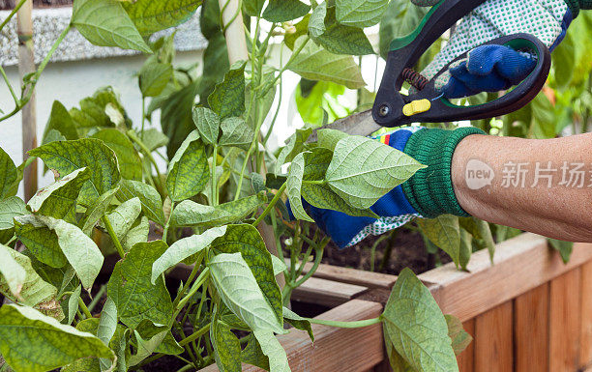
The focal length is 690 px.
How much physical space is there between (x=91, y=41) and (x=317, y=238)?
263mm

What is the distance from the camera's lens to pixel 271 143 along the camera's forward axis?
1.10 m

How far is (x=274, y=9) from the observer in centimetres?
51

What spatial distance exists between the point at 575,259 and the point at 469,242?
0.91 ft

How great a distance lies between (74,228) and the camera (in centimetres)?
35

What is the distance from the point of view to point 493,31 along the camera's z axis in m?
0.59

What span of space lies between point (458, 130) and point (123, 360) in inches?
10.9

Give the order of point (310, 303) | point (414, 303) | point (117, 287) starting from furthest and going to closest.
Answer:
point (310, 303) → point (414, 303) → point (117, 287)

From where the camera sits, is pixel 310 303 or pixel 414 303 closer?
pixel 414 303

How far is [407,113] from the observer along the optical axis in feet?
1.79

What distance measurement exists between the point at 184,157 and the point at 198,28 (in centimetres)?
61

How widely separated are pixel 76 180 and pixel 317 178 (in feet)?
0.50

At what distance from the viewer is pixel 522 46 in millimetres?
559

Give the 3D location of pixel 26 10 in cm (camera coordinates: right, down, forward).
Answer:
(-21, -14, 55)

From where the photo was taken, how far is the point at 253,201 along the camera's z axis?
41 cm

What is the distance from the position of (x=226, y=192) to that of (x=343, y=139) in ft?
1.02

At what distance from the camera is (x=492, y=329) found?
0.76m

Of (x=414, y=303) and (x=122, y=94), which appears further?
(x=122, y=94)

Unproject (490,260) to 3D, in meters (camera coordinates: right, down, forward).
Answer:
(0.21, 0.08, 0.73)

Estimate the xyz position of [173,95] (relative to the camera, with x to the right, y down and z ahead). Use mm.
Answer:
(-128, -95, 725)

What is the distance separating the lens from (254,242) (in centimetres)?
37

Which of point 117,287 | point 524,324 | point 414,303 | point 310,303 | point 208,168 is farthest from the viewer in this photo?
point 524,324

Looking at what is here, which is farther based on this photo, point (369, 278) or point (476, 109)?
point (369, 278)
